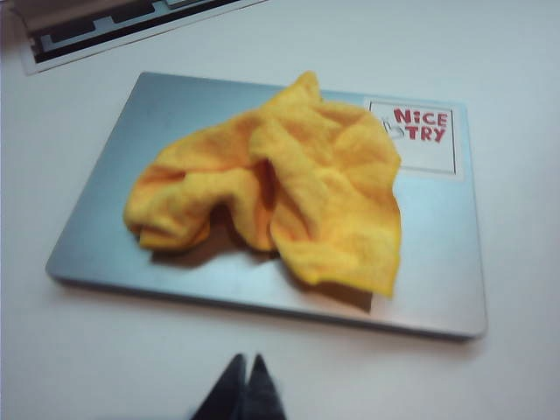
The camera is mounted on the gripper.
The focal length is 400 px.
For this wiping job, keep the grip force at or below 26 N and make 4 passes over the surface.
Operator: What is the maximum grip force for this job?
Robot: 26 N
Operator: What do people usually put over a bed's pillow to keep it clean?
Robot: A pillowcase
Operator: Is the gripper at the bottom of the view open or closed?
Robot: The gripper looks closed or nearly closed, with its dark tips close together.
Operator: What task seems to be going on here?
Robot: The robot seems to be about to pick up a cloth or use it to wipe the flat surface under it.
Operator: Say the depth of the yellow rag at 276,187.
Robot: roughly 0.291 metres
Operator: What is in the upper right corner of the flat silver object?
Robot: It is a white sticker with red lettering that says "NICE TRY".
